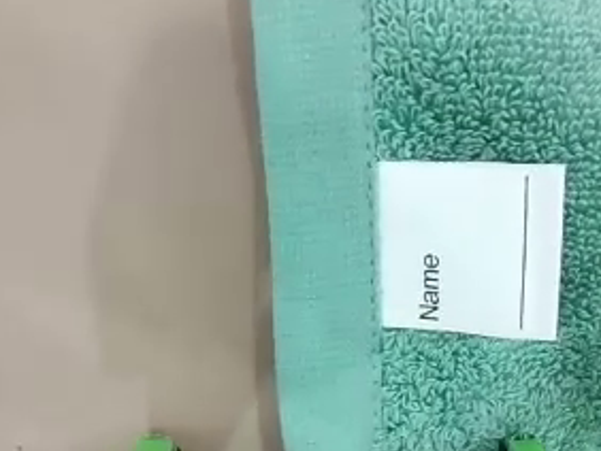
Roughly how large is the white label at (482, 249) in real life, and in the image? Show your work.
Physical size ≈ 3.2 cm
Edge pixels: (379, 246), (560, 252)
Size in the image = √((560 − 379)² + (252 − 246)²) = 181 px
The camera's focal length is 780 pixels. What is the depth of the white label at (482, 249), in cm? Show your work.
Depth = focal length × physical size / size in the image = 780 × 3.2 / 181 = 13.8 cm
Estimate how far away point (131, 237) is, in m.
0.135
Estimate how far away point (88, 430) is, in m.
0.151
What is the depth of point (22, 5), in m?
0.119
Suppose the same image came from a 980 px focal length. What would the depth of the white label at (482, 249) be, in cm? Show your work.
Depth = focal length × physical size / size in the image = 980 × 3.2 / 181 = 17.3 cm
